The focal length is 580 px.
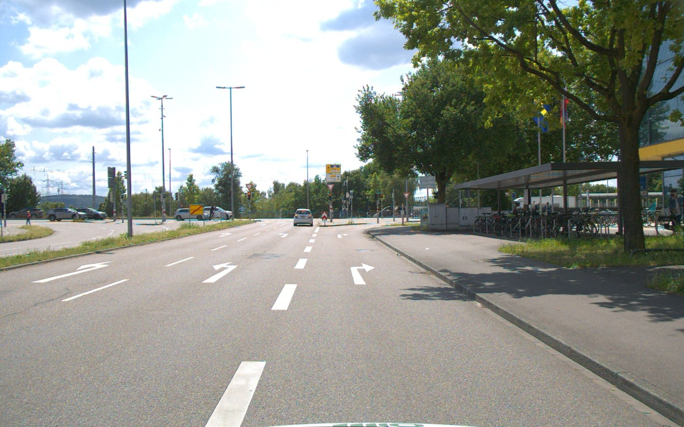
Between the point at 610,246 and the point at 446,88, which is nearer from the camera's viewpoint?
the point at 610,246

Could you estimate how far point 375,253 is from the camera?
66.7 ft

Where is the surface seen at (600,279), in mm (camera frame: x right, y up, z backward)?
(4947, -1290, -11248)

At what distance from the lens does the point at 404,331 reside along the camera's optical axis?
7267 mm

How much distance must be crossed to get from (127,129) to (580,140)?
47.2 meters

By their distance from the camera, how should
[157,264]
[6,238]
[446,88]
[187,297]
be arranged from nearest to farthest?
[187,297], [157,264], [446,88], [6,238]

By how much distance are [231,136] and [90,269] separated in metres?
39.7

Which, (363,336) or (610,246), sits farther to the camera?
(610,246)

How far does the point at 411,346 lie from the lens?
6.57 m

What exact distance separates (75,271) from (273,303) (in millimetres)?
7207

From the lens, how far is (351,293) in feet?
35.0

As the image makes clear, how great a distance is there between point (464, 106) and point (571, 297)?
28299 millimetres

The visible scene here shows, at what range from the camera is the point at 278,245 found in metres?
24.7

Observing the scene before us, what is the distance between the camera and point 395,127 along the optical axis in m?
35.6

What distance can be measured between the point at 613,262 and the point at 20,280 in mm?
13086

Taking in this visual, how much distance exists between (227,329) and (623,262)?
9.68 meters

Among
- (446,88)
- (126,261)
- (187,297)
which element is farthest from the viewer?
(446,88)

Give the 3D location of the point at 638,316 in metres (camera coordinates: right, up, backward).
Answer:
(3.85, -1.34, -7.59)

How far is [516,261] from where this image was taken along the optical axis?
15.2m

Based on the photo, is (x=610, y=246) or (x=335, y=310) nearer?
(x=335, y=310)

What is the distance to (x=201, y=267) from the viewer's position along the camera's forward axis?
1520cm

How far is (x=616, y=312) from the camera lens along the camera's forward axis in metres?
7.88

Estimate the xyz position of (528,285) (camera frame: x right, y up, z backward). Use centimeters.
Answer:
(341, -135, -1085)
